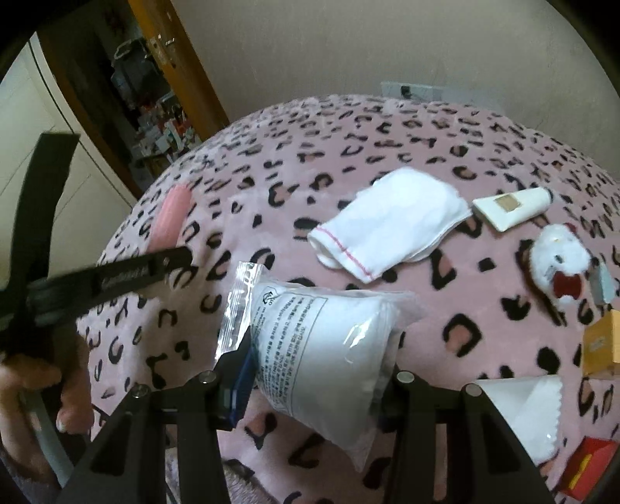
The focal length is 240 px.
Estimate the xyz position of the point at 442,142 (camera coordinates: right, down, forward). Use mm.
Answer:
(196, -179, 264)

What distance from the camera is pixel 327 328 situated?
0.275ft

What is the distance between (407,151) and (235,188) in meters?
0.233

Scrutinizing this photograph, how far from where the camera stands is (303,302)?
0.312 feet

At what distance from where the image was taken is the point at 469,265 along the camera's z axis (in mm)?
159

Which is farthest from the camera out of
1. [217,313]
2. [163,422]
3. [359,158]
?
[359,158]

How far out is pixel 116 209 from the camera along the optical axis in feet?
2.468

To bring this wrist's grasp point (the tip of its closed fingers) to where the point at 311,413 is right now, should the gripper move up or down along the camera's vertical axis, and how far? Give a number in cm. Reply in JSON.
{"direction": "down", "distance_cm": 2.0}

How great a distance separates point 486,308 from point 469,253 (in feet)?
0.161

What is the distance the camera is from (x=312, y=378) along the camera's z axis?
8.0 cm

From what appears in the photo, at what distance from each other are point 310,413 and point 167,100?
7.995 feet

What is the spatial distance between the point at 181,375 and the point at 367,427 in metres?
0.173

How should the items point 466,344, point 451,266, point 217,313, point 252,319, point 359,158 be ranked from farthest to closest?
point 359,158 → point 217,313 → point 451,266 → point 466,344 → point 252,319

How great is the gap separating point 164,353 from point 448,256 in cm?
27.2

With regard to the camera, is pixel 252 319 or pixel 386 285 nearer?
pixel 252 319

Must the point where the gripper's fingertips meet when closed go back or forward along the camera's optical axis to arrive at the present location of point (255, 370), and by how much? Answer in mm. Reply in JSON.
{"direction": "back", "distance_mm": 34}

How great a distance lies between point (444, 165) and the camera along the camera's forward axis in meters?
0.230

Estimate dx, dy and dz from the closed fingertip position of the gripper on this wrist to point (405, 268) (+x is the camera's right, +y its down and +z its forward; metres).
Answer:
(0.077, -0.036, 0.045)

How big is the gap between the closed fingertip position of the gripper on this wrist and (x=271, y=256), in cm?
10.4

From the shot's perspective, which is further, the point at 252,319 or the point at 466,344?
the point at 466,344

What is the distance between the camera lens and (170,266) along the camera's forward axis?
16.1 centimetres

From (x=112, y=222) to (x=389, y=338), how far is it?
1.106m

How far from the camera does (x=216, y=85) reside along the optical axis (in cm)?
122.3

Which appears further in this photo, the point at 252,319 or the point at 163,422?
the point at 252,319

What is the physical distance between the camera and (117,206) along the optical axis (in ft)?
2.472

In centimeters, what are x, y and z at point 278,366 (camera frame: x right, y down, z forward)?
(-1.0, 3.8, 8.8)

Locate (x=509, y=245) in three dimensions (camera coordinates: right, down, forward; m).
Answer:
(0.182, -0.021, 0.153)
